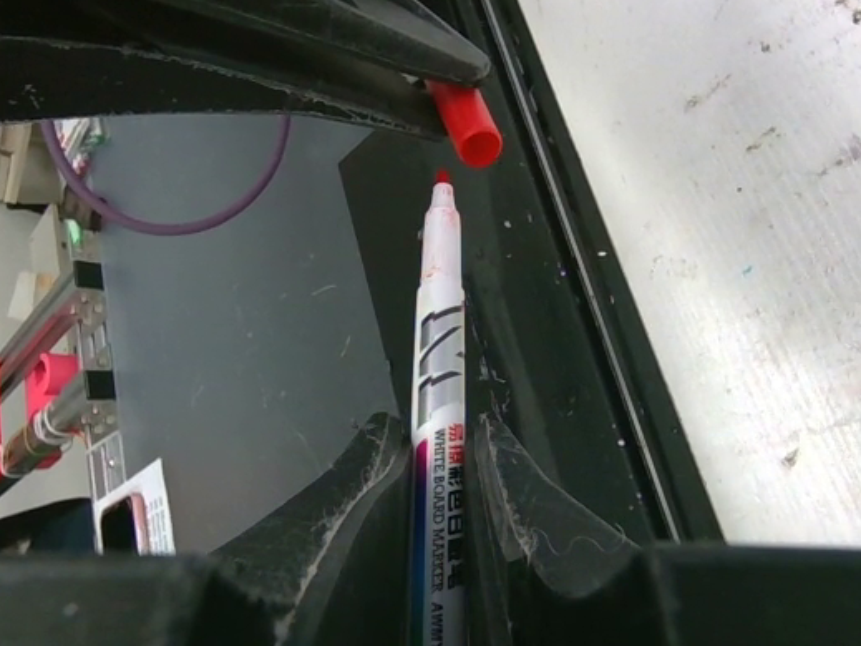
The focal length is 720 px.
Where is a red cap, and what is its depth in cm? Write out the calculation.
Location: (473, 132)
Opposite edges: (451, 85), (488, 165)
Apparent size = sqrt((488 - 451)^2 + (165 - 85)^2) = 88 px
Actual size: about 2.2 cm
Depth = focal length * actual size / apparent size = 720 * 2.2 / 88 = 18.0 cm
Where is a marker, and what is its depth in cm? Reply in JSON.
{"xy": [433, 434], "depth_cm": 13.1}
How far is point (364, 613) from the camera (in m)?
0.067
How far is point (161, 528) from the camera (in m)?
0.615
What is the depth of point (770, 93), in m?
0.294
